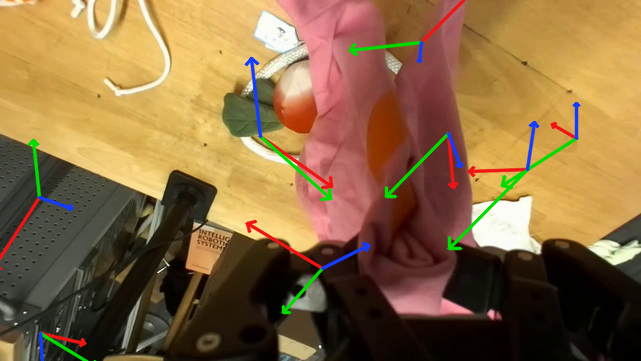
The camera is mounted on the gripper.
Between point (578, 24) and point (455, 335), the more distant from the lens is point (578, 24).
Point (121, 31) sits 45 cm from the camera.
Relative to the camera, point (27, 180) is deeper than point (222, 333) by 93 cm.
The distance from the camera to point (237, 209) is 61 cm.
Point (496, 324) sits 9 cm from the camera.
